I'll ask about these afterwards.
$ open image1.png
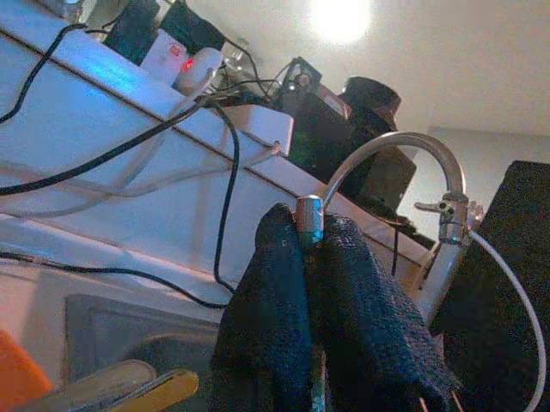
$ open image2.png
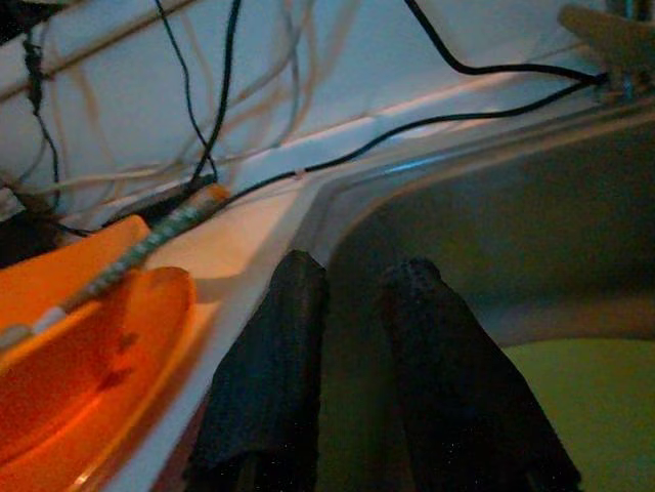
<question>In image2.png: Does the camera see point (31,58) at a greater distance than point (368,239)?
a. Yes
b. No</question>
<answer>a</answer>
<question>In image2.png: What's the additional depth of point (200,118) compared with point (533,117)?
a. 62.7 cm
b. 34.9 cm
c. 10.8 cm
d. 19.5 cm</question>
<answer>c</answer>
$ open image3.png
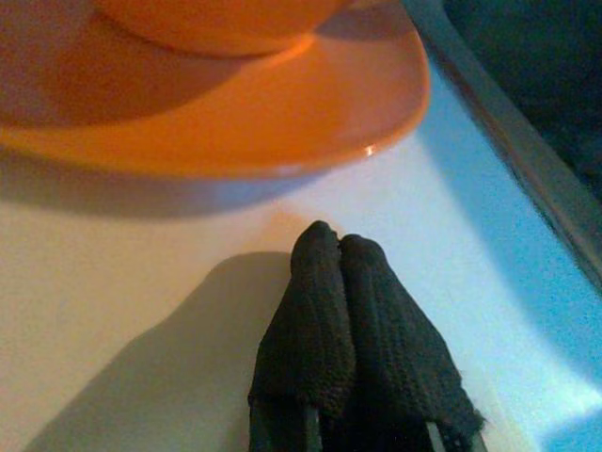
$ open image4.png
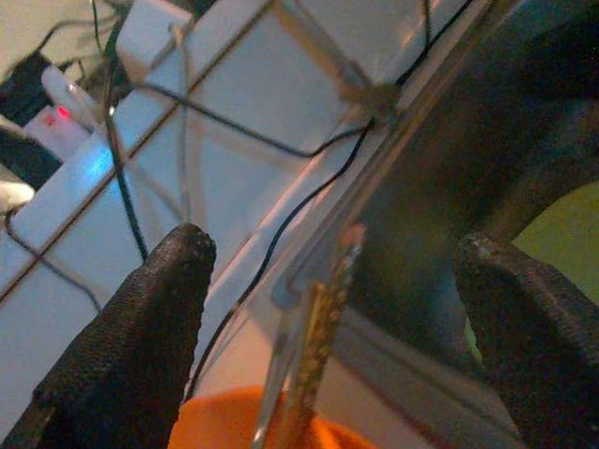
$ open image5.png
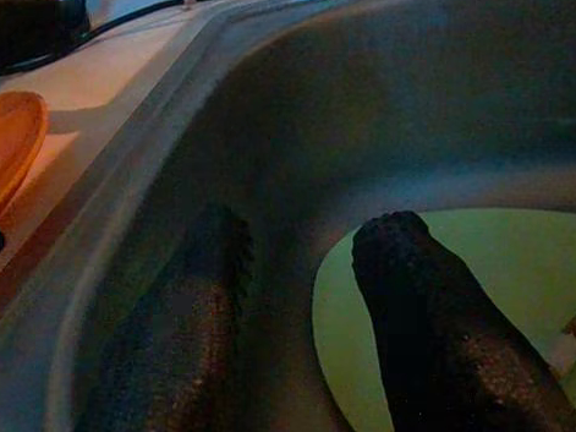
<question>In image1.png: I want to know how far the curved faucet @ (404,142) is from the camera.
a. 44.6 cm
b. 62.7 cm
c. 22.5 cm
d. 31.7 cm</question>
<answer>a</answer>
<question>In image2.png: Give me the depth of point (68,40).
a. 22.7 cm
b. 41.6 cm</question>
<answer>b</answer>
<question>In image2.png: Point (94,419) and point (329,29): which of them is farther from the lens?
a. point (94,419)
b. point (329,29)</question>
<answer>b</answer>
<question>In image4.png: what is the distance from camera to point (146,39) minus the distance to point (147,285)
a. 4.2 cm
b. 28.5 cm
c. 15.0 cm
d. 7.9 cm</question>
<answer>b</answer>
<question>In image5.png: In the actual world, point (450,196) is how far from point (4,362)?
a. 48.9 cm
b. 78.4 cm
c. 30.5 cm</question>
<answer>c</answer>
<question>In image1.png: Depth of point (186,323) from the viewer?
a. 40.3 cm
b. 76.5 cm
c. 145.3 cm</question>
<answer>a</answer>
